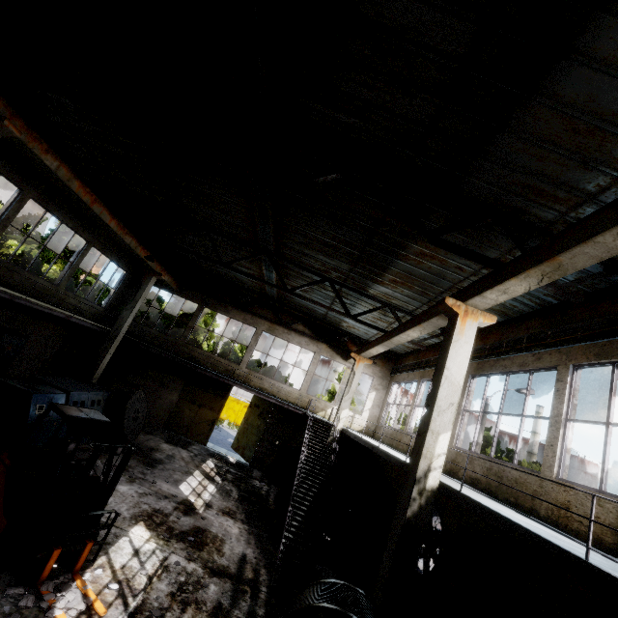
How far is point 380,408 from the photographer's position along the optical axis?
63.4ft

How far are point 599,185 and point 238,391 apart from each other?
128 feet

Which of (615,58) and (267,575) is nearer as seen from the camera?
(615,58)

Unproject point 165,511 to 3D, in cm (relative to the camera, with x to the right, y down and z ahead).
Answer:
(-430, 607, 927)

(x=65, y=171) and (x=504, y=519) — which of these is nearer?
(x=504, y=519)

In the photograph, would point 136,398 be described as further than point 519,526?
Yes

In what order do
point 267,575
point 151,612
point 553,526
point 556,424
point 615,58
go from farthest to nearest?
point 267,575 → point 556,424 → point 553,526 → point 151,612 → point 615,58

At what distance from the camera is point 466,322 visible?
6.98m

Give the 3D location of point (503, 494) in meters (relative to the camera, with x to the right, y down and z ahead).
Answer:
(4.88, 4.66, 7.75)

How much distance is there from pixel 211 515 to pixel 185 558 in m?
2.82

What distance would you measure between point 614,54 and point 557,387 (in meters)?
6.63

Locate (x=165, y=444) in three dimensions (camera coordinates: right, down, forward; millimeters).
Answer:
(-7186, 6799, 15484)

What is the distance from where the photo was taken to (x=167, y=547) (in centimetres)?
767

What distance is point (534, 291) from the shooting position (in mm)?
8516

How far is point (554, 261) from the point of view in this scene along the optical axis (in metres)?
4.77

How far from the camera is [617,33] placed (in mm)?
3600

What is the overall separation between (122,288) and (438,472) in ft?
66.7

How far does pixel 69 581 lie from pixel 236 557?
4.14 m

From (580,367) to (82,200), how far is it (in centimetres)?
1549

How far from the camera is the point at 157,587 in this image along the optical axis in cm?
628

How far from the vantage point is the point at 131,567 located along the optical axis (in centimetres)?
652

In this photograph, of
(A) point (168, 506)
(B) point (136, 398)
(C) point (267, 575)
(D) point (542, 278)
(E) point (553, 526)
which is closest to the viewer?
(D) point (542, 278)

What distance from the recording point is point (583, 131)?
463 cm
